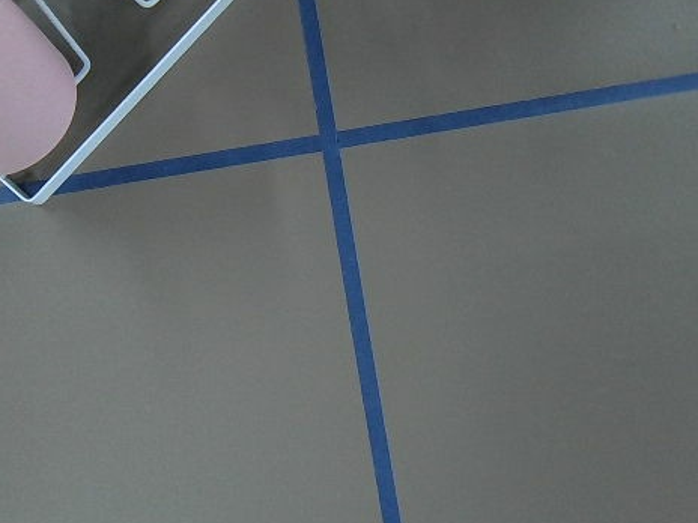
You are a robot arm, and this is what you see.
How far apart are the surface at <486, 385> and the surface at <188, 397> in real space, point to point?
0.168m

I need to know if the surface at <184, 221> is closer than 0.8m to the camera. (Y/N)
Y

please estimate depth for the surface at <208, 163>
0.398m

What's the camera's distance to the surface at <486, 385>?
0.397m

